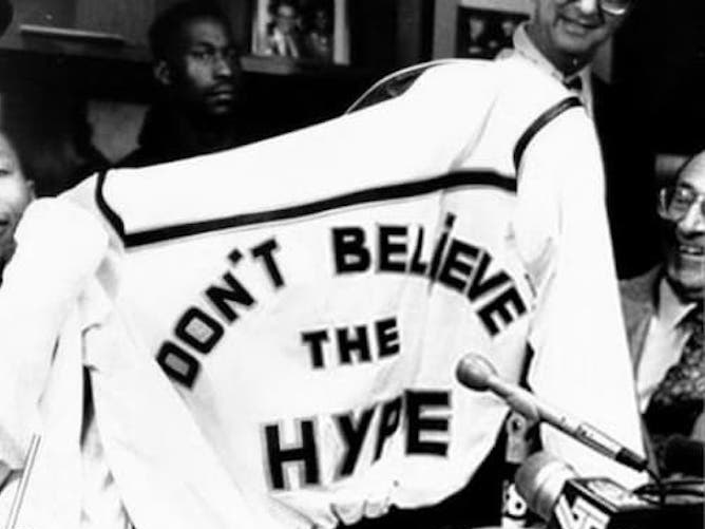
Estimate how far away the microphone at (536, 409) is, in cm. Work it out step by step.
Opposite edges: (457, 363), (648, 461)
Real span across the view ≈ 32.5 cm
Span in pixels = √((648 − 457)² + (461 − 363)²) = 215 px
Focal length ≈ 1310 px
Depth = focal length × real span / span in pixels = 1310 × 32.5 / 215 = 198.0 cm
